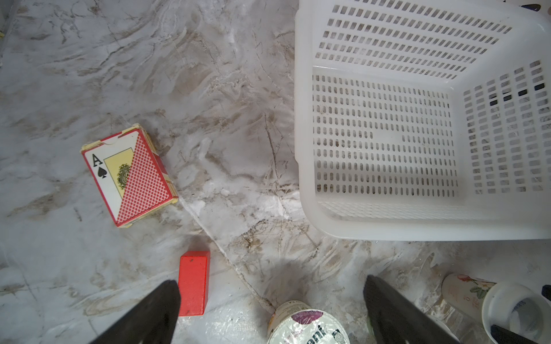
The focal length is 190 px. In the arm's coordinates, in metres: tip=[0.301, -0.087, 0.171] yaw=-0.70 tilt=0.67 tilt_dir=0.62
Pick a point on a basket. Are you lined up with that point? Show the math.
Basket: at (423, 115)
Spot straight below the gripper: (249, 242)
Error right in the picture ≈ 0.274 m
Error up in the picture ≈ 0.180 m
Picture right, in the arm's axes = (cos(yaw), sin(yaw)) = (cos(-0.70), sin(-0.70)) = (0.765, -0.644)
Picture up, in the arm's axes = (-sin(yaw), cos(yaw)) = (0.644, 0.765)
Move = error right × picture right + error up × picture up = 0.274 × (0.765, -0.644) + 0.180 × (0.644, 0.765) = (0.326, -0.039) m
Target = tip + move = (0.301, -0.087) + (0.326, -0.039) = (0.627, -0.126) m
Distance to move = √(0.326² + (-0.039)²) = 0.328 m
Lined up (within 0.02 m)? 0.328 ≥ 0.02, so no
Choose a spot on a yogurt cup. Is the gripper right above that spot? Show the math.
Yogurt cup: at (299, 324)
Spot straight below the gripper: (249, 242)
Error right in the picture ≈ 0.047 m
Error up in the picture ≈ -0.068 m
Picture right, in the arm's axes = (cos(yaw), sin(yaw)) = (cos(-0.70), sin(-0.70)) = (0.765, -0.644)
Picture up, in the arm's axes = (-sin(yaw), cos(yaw)) = (0.644, 0.765)
Move = error right × picture right + error up × picture up = 0.047 × (0.765, -0.644) + (-0.068) × (0.644, 0.765) = (-0.008, -0.082) m
Target = tip + move = (0.301, -0.087) + (-0.008, -0.082) = (0.293, -0.169) m
Distance to move = √((-0.008)² + (-0.082)²) = 0.082 m
Lined up (within 0.02 m)? 0.082 ≥ 0.02, so no
